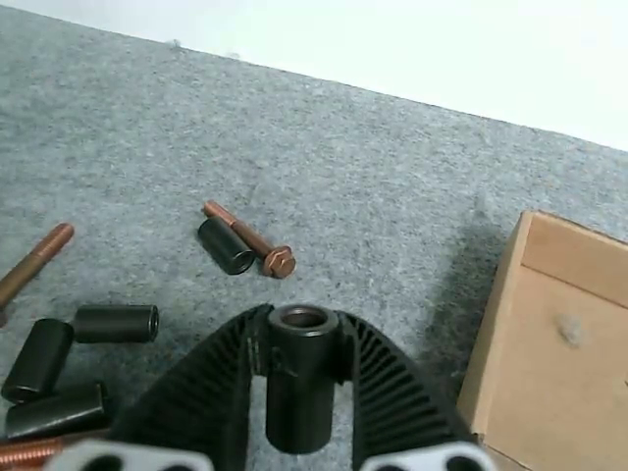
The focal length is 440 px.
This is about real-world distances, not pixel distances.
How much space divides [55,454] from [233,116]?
0.271m

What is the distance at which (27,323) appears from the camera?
0.210 meters

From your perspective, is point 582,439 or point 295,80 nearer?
point 582,439

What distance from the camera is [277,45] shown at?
0.424 m

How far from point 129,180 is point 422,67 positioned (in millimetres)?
275

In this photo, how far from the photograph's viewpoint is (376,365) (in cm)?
10.3

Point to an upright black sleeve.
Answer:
(296, 388)

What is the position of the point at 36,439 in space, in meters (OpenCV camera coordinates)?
(-0.109, 0.077, 0.166)

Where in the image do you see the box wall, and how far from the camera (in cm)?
(574, 246), 25.8 cm

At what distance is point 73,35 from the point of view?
42.6 cm

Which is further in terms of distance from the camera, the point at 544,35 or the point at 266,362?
the point at 544,35

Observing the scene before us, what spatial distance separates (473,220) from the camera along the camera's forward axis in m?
0.309

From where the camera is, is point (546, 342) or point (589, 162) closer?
point (546, 342)

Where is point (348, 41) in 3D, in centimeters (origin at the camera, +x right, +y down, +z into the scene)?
(2.2, -17.8, 40.7)

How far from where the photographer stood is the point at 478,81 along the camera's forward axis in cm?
40.6

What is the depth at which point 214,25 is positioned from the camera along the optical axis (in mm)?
424

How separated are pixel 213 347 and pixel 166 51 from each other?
1.326ft

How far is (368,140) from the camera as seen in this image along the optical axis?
0.365 meters

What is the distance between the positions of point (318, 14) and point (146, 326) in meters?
0.317
